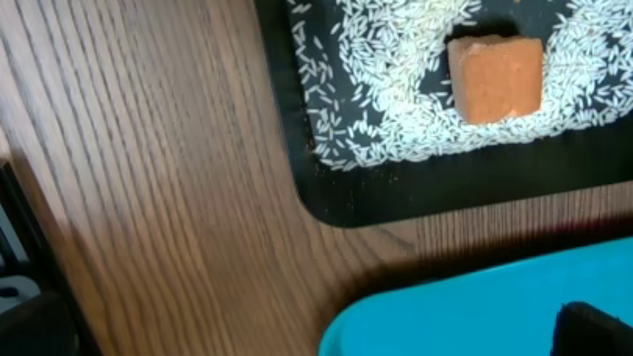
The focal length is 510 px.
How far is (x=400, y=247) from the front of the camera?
11.58 inches

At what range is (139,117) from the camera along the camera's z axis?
0.25 metres

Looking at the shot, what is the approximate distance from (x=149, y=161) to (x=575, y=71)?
21.8 centimetres

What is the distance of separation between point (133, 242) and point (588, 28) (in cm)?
25.9

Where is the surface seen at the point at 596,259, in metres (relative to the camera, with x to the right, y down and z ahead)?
(0.165, 0.048, 0.303)

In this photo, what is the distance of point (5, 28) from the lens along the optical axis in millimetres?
228

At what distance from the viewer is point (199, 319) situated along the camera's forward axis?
0.31 m

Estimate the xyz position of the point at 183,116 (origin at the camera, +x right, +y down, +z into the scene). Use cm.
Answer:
(-6.6, -3.1, 25.1)

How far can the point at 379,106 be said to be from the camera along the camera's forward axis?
0.821 feet

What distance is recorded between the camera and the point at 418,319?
1.047 ft

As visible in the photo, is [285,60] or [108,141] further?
[108,141]

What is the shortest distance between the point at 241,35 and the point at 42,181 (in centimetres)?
13.3

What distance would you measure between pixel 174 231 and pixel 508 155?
18.4 cm

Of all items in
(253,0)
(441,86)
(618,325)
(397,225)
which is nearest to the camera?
(618,325)

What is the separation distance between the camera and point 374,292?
31.0cm

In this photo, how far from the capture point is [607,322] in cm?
8.4

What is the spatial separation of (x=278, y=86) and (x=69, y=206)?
0.13 meters

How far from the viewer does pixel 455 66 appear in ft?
0.75

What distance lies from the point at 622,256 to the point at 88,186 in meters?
0.31

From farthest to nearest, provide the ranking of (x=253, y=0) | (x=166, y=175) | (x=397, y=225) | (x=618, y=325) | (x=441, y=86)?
(x=397, y=225) → (x=166, y=175) → (x=441, y=86) → (x=253, y=0) → (x=618, y=325)

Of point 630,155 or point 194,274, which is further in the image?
point 194,274

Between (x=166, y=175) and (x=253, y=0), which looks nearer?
(x=253, y=0)

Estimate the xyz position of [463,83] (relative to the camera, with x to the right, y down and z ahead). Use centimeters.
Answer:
(6.6, -4.3, 22.6)
